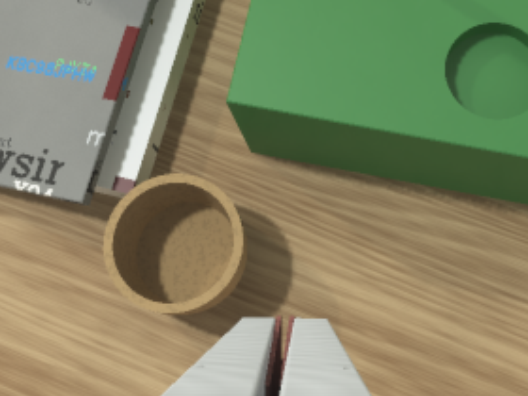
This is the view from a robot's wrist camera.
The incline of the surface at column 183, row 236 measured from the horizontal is 0°.
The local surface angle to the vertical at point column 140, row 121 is 90°.
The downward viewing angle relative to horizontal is 77°.
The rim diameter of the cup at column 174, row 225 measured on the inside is 1.7 inches.
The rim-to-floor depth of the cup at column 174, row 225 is 1.1 inches.
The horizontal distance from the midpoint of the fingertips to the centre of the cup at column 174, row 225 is 2.9 inches.
